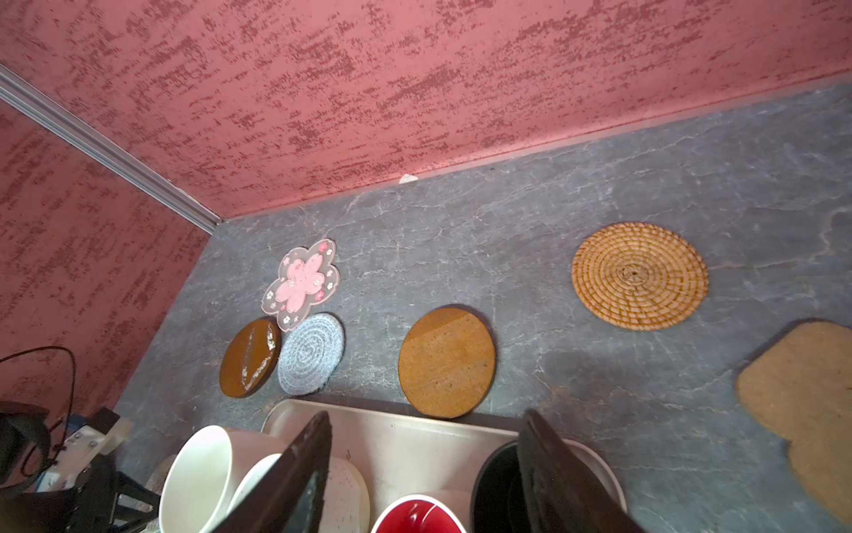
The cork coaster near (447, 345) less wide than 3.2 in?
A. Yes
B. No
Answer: B
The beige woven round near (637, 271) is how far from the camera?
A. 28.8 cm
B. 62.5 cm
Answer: A
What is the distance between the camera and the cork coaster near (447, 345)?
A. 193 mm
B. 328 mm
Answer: B
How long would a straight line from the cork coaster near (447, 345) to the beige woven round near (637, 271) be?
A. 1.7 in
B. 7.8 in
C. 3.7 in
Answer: B
